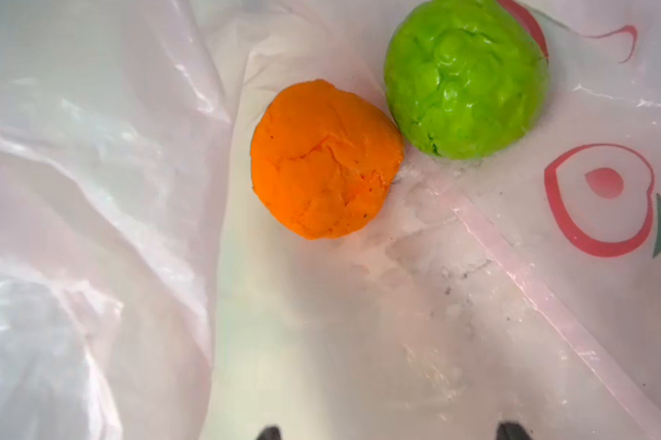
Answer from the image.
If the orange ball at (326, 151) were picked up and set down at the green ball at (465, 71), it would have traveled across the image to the right.
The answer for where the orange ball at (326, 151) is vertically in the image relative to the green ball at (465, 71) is down.
